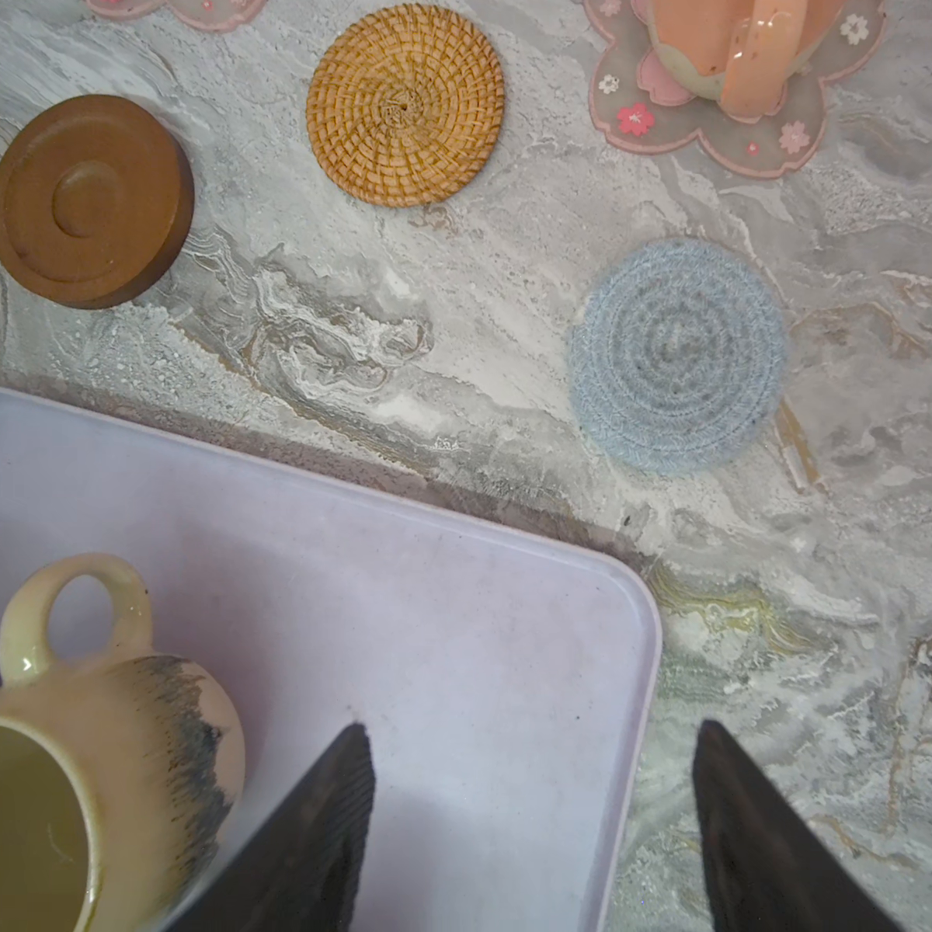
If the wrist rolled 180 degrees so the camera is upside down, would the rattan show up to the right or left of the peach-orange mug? Right.
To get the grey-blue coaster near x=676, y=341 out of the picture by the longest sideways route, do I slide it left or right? Left.
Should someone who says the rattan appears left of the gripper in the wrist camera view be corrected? No.
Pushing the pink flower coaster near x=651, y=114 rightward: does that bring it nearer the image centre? No.
